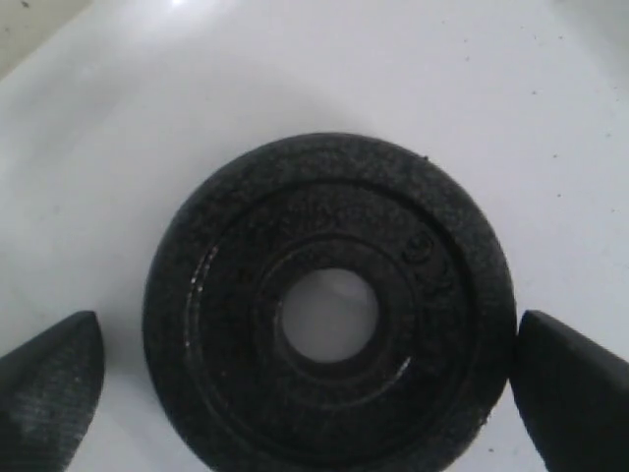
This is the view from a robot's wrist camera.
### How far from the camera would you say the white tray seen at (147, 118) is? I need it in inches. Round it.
5in.

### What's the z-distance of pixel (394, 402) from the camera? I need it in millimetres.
Its depth is about 114mm.

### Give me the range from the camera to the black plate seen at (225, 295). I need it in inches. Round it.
I'd estimate 4in.

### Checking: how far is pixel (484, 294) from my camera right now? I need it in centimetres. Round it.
Pixel (484, 294) sits about 11cm away.

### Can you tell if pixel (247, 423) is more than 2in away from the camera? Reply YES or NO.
YES

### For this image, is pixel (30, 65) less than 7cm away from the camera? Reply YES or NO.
NO

